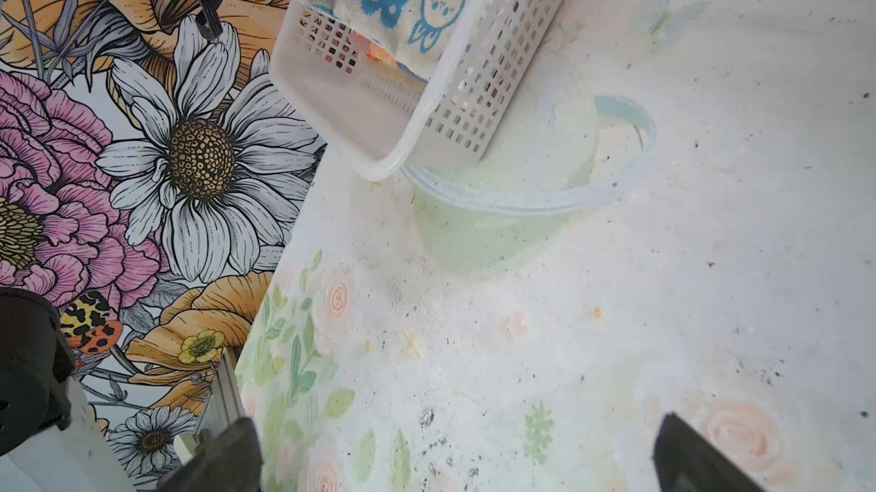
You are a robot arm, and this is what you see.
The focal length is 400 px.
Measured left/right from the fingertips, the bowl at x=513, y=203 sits 0.049 m to the right.
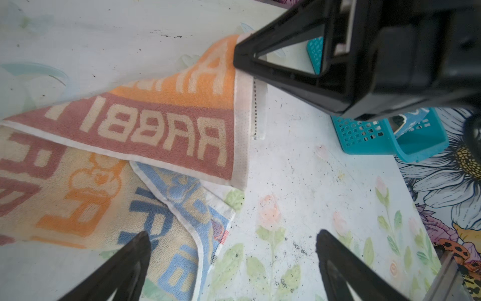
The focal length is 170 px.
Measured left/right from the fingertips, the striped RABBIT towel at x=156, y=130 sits 0.084 m to the left.
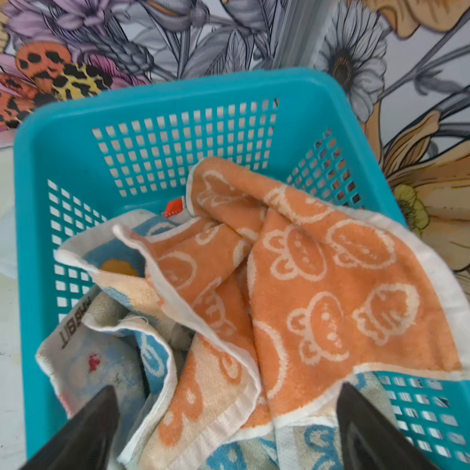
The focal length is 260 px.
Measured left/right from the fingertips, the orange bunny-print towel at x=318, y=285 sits 0.074 m to the right.
